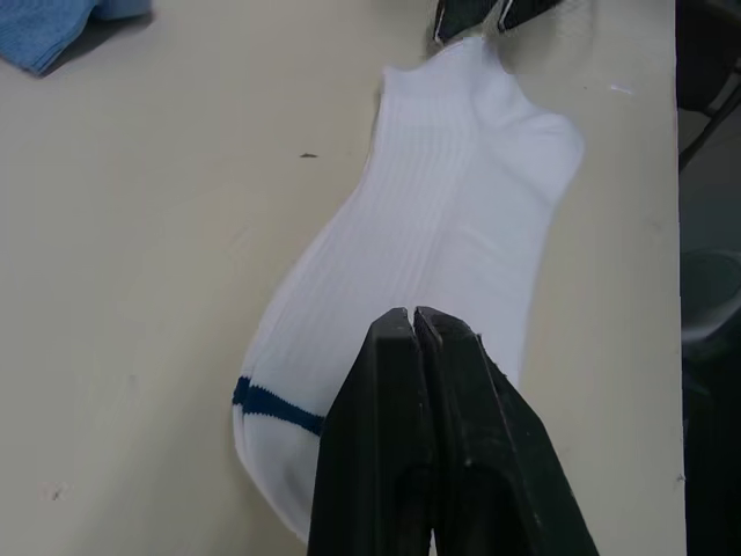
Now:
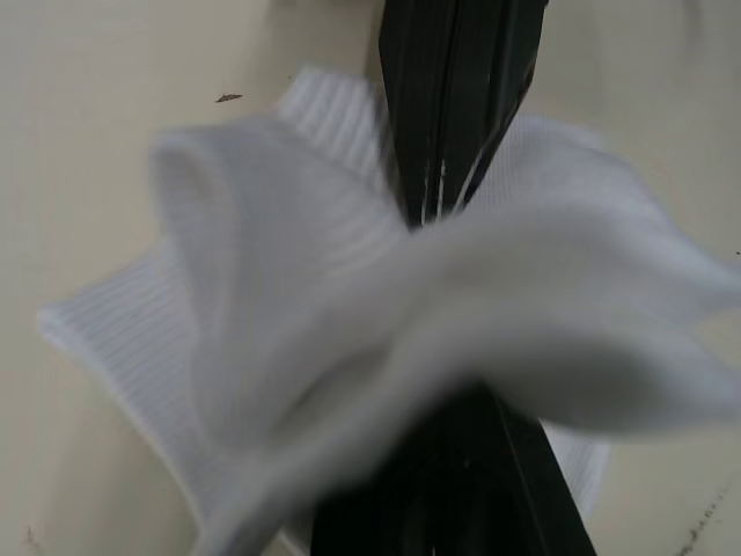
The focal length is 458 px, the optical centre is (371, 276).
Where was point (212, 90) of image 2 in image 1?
[299, 162]
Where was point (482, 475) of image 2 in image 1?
on the gripper
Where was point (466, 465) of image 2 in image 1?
on the gripper
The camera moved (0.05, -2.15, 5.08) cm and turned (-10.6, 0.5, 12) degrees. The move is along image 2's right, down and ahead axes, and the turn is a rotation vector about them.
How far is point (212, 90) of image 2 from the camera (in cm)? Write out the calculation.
Same point in image 1: (299, 162)
Lens distortion: small
With the camera's turn undone = (299, 162) rotated by (10.6, -0.5, -12) degrees = (257, 87)
Shift in x = 257 - 212 = 45 px
Pixels from centre = 257 - 371 = -114 px
Depth = (focal length · move right - pixels from centre · move ahead) / shift = (458 · 0.05 - (-114) · 5.08) / 45 = (22.9 - (-579.12)) / 45 = 602.02 / 45 = 13.4 cm
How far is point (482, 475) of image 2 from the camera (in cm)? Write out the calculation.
Same point in image 1: it moves with the camera, so can't triangulate
Depth ≈ 5.7 cm
